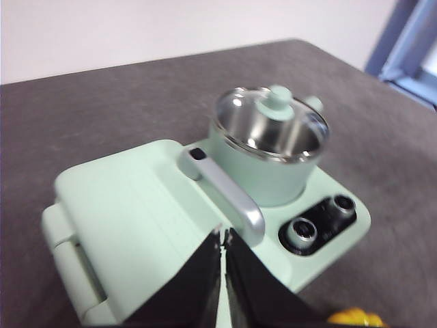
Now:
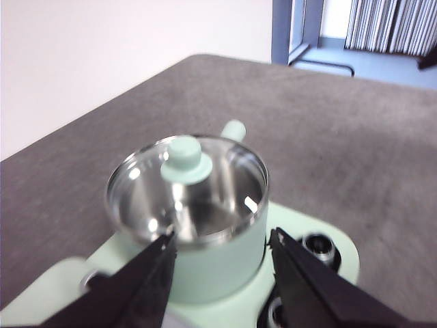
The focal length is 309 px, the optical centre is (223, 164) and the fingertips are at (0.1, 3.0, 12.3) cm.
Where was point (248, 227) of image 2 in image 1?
[297, 162]
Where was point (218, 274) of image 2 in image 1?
[266, 185]
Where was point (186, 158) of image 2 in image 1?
[278, 101]
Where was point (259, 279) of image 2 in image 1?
[290, 207]
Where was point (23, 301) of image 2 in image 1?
[137, 151]
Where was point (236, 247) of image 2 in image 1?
[285, 172]
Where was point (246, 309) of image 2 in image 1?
[275, 217]
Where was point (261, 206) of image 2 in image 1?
[312, 155]
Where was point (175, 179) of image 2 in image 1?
[264, 112]
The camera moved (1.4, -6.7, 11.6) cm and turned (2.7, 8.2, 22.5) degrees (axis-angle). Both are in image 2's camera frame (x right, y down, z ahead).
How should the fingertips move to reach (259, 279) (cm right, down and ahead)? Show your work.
In image 1: (290, 207)
Lens distortion: small
Corrected for the turn = (290, 207) rotated by (-2.7, -8.2, -22.5) degrees = (260, 200)
Parallax in y = 200 - 279 = -79 px
Pixels from centre = 200 - 164 = 36 px
Depth = (focal length * move down - pixels from centre * move ahead) / parallax = (309 * (-6.7) - 36 * 11.6) / (-79) = (-2070.3 - 417.6) / (-79) = -2487.9 / (-79) = 31.5 cm
Right of the camera = (x - centre x) * depth / focal length = (259 - 223) * 31.5 / 309 = 3.7 cm
Down from the camera = (y - centre y) * depth / focal length = (279 - 164) * 31.5 / 309 = 11.7 cm
Offset = (right, down, depth) - fingertips = (3.7, 11.7, 31.5) - (0.1, 3.0, 12.3) = (3.6, 8.7, 19.2) cm
Between the fingers? no
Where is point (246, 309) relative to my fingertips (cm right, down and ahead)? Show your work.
In image 1: (275, 217)
Lens distortion: small
Corrected for the turn = (275, 217) rotated by (-2.7, -8.2, -22.5) degrees = (250, 215)
Parallax in y = 215 - 309 = -94 px
Pixels from centre = 215 - 164 = 51 px
Depth = (focal length * move down - pixels from centre * move ahead) / parallax = (309 * (-6.7) - 51 * 11.6) / (-94) = (-2070.3 - 591.6) / (-94) = -2661.9 / (-94) = 28.3 cm
Right of the camera = (x - centre x) * depth / focal length = (246 - 223) * 28.3 / 309 = 2.1 cm
Down from the camera = (y - centre y) * depth / focal length = (309 - 164) * 28.3 / 309 = 13.3 cm
Offset = (right, down, depth) - fingertips = (2.1, 13.3, 28.3) - (0.1, 3.0, 12.3) = (2.0, 10.3, 16.0) cm
Between the fingers? no
